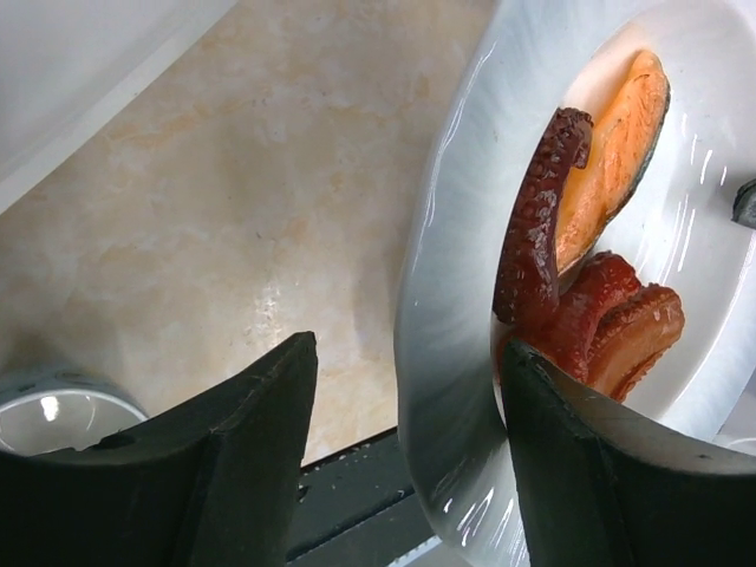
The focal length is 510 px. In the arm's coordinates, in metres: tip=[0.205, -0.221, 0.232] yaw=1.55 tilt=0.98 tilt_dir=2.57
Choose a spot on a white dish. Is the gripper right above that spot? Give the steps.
White dish: pixel (21, 70)
Where the gripper would land: (192, 290)
Error right in the image ≈ -0.082 m
Error up in the image ≈ 0.119 m
Image right, in the arm's axes = (cos(yaw), sin(yaw)) = (cos(1.55), sin(1.55)) = (0.021, 1.000)
Image up, in the arm's axes = (-sin(yaw), cos(yaw)) = (-1.000, 0.021)
Move = error right × image right + error up × image up = -0.082 × (0.021, 1.000) + 0.119 × (-1.000, 0.021) = (-0.121, -0.080) m
Goal = tip + move = (0.205, -0.221) + (-0.121, -0.080) = (0.084, -0.301) m
Length of the move = √((-0.121)² + (-0.080)²) = 0.145 m
Lined up (within 0.02 m)? 0.145 ≥ 0.02, so no
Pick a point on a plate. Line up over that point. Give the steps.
Plate: pixel (748, 52)
Where the gripper would land: (192, 290)
Error right in the image ≈ 0.097 m
Error up in the image ≈ 0.091 m
Image right, in the arm's axes = (cos(yaw), sin(yaw)) = (cos(1.55), sin(1.55)) = (0.021, 1.000)
Image up, in the arm's axes = (-sin(yaw), cos(yaw)) = (-1.000, 0.021)
Move = error right × image right + error up × image up = 0.097 × (0.021, 1.000) + 0.091 × (-1.000, 0.021) = (-0.089, 0.099) m
Goal = tip + move = (0.205, -0.221) + (-0.089, 0.099) = (0.116, -0.122) m
Length of the move = √((-0.089)² + 0.099²) = 0.133 m
Already lined up (within 0.02 m)? 0.133 ≥ 0.02, so no
